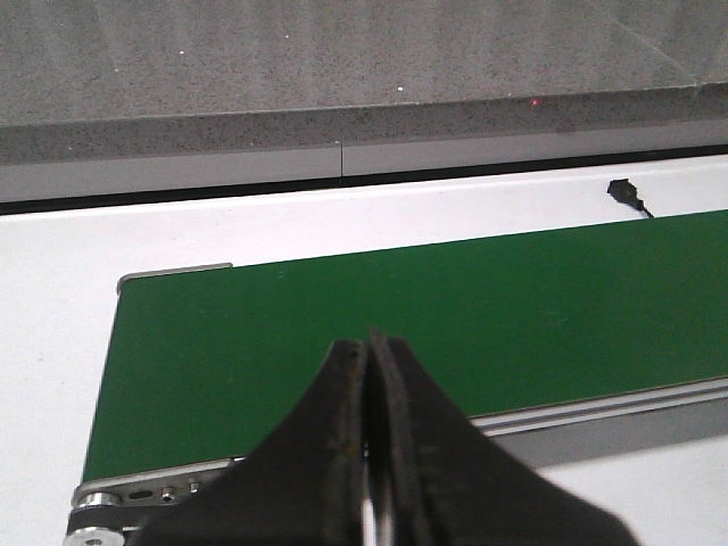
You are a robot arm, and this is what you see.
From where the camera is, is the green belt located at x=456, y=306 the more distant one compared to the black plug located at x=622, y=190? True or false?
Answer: False.
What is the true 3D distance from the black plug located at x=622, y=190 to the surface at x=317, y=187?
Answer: The surface at x=317, y=187 lies at a distance from the black plug located at x=622, y=190 of about 0.319 m.
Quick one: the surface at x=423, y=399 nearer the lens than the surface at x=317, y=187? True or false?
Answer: True.
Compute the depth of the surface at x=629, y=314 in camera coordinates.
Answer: The camera sees the surface at x=629, y=314 at a depth of 0.377 m.
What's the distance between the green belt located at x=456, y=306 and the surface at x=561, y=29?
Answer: distance from the green belt located at x=456, y=306 to the surface at x=561, y=29 is roughly 0.430 m
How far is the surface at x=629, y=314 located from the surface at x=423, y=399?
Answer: Measured in 3D, the distance from the surface at x=629, y=314 to the surface at x=423, y=399 is 0.332 m.
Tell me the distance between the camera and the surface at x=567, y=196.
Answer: Measured from the camera, the surface at x=567, y=196 is 0.593 m away.
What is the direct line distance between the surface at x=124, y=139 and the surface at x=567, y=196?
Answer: Measured in 3D, the distance from the surface at x=124, y=139 to the surface at x=567, y=196 is 0.448 m.
